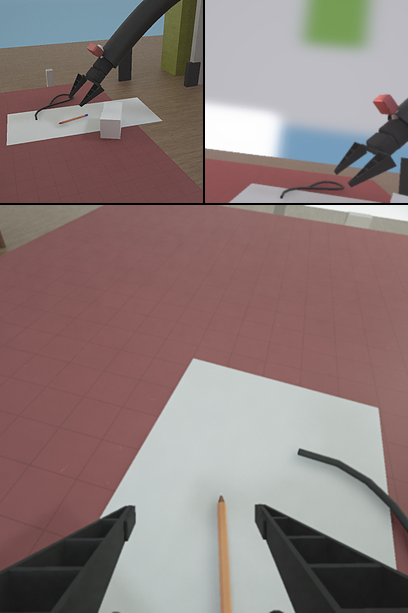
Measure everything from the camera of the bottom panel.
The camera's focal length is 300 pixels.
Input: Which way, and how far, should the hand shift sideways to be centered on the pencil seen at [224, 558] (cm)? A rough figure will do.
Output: right: 2 centimetres
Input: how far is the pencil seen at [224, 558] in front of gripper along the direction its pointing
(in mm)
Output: 50 millimetres
